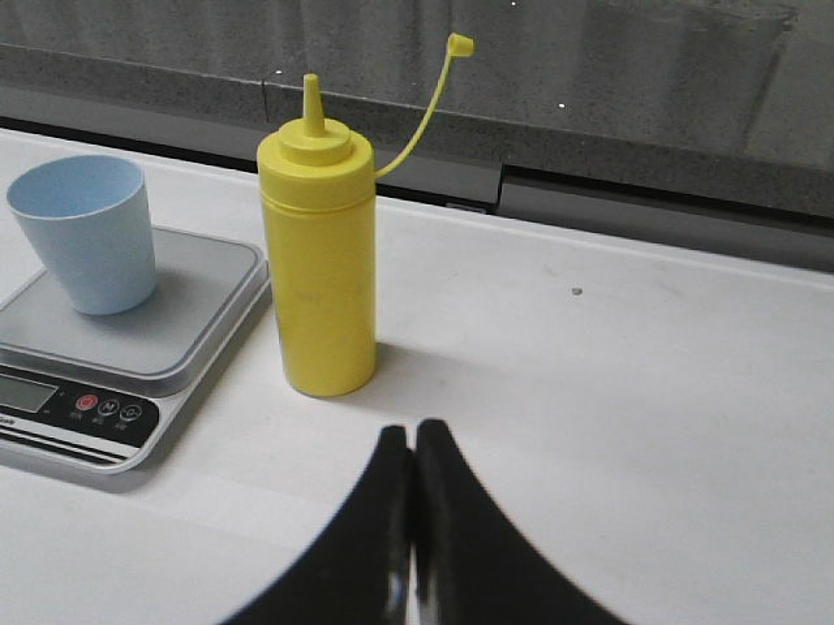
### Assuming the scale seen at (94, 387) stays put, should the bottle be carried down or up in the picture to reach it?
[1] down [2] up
1

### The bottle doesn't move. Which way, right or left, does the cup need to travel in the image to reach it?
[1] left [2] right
2

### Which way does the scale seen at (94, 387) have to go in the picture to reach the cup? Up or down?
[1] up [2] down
1

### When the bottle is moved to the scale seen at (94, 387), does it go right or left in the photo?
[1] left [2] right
1

